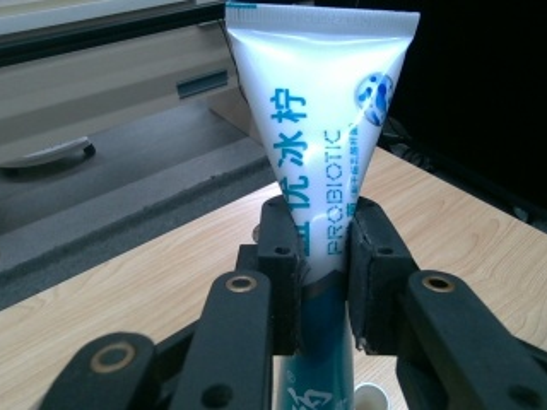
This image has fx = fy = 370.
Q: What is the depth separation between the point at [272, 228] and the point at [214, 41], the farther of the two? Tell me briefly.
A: by 1.33 meters
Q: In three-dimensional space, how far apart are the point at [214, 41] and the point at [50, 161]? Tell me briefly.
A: Straight line: 1.04 meters.
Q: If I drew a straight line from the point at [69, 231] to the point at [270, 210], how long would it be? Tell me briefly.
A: Approximately 1.55 meters.
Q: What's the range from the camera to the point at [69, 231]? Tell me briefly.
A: Somewhere near 1.43 meters.
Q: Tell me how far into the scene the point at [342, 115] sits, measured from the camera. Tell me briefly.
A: 0.08 meters, roughly.
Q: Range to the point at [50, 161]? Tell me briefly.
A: Somewhere near 1.83 meters.
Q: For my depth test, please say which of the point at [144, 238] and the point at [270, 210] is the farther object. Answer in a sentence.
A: The more distant is the point at [144, 238].
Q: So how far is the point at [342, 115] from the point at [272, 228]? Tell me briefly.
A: Straight line: 0.03 meters.
